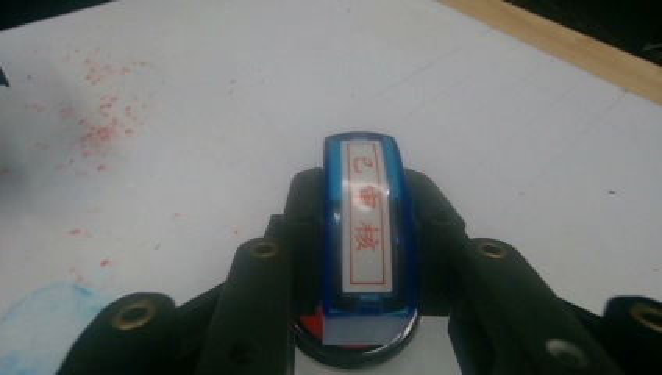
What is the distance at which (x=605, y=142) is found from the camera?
227 millimetres

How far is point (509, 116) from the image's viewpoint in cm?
24.2

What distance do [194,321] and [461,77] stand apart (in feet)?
0.88

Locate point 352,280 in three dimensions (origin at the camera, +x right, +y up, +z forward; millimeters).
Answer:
(5, -22, 82)

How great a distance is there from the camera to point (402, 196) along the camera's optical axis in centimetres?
8.9

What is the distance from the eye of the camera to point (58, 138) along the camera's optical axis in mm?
224

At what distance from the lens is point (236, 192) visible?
0.20m

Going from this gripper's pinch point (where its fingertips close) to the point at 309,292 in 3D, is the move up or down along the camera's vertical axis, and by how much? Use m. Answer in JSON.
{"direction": "down", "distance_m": 0.019}

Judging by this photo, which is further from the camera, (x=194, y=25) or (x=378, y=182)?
(x=194, y=25)

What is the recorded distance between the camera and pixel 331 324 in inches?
3.35

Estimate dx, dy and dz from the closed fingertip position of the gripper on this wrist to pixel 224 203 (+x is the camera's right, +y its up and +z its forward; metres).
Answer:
(-0.070, -0.003, 0.083)

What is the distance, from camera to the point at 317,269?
0.08 m

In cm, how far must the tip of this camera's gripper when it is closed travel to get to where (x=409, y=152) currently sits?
12.0

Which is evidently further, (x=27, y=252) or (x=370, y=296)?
(x=27, y=252)

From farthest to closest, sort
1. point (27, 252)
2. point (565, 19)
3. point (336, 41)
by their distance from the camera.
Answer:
point (565, 19), point (336, 41), point (27, 252)

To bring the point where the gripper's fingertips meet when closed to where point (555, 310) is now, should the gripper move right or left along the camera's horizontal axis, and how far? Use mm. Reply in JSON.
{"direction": "right", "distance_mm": 28}

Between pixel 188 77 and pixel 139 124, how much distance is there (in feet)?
0.18

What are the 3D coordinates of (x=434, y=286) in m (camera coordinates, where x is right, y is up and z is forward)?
(0.024, -0.023, 0.079)

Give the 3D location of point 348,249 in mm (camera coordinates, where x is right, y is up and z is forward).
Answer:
(5, -15, 84)

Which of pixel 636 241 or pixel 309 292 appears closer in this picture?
pixel 309 292

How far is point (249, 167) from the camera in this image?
211mm

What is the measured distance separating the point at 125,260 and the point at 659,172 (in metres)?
0.32

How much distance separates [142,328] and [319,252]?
0.04m

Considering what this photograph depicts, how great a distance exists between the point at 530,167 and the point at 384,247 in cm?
17.4

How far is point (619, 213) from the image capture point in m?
0.19

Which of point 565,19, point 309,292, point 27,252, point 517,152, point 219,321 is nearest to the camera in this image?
point 219,321

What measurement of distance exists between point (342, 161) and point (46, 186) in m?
0.20
